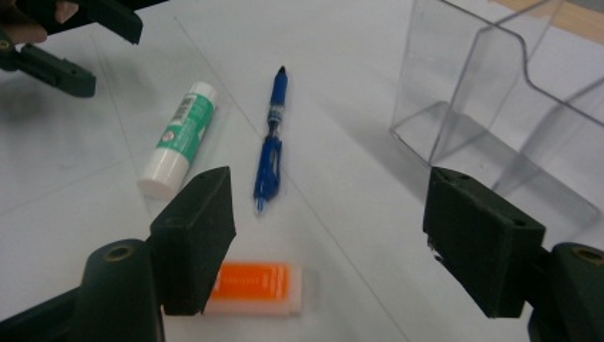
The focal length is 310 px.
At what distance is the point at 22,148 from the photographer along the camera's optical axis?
250 mm

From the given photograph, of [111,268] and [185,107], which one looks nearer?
[111,268]

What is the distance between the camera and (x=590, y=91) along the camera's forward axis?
0.128 meters

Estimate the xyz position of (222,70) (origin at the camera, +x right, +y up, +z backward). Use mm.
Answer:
(-75, 95, -296)

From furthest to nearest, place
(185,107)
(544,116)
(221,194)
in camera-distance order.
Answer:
(185,107) → (544,116) → (221,194)

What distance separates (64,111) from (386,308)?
1.008 ft

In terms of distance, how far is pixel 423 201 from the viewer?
7.59 inches

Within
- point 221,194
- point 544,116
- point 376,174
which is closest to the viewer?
point 221,194

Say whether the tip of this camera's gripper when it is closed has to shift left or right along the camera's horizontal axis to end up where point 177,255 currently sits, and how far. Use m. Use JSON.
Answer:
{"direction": "left", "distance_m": 0.036}

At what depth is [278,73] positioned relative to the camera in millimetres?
271

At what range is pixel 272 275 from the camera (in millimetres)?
157

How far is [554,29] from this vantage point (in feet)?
0.960

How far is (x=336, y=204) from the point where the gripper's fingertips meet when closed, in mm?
87

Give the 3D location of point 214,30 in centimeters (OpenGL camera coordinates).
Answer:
(-9.6, 15.5, -34.2)

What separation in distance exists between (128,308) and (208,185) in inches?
1.56

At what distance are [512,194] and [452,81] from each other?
3.38 inches

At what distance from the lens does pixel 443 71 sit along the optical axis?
15.9 centimetres

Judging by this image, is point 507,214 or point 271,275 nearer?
point 507,214

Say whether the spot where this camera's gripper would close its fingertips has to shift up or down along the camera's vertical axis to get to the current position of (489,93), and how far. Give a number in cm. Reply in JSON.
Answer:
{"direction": "up", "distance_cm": 4.2}

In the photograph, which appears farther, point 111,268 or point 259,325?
point 259,325

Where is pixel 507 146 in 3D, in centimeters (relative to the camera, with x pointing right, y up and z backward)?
(9.7, 1.1, -14.5)

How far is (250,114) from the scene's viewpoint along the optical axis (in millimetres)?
255

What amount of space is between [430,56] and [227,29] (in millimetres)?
253

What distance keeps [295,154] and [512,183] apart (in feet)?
0.439

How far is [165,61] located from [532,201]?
0.330 metres

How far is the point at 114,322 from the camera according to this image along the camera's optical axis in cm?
4.9

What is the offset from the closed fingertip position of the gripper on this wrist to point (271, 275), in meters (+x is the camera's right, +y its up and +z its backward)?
(-0.024, -0.047, -0.044)
